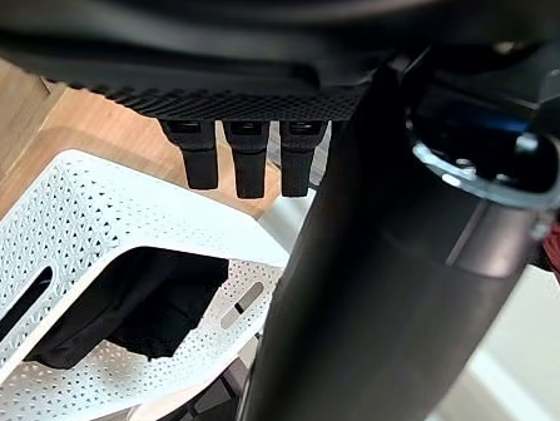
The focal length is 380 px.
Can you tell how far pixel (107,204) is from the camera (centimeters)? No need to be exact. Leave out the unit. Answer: 32
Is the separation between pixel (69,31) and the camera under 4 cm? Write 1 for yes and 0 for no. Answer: 0
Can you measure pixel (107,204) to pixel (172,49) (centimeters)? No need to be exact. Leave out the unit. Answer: 30
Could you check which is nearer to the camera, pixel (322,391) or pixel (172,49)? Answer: pixel (172,49)
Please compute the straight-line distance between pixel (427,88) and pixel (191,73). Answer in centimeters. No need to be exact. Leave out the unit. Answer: 4
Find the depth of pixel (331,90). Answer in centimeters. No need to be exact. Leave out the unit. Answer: 8
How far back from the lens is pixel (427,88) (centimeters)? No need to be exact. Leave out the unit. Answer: 6
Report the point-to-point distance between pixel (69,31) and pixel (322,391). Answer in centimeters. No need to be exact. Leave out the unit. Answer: 8
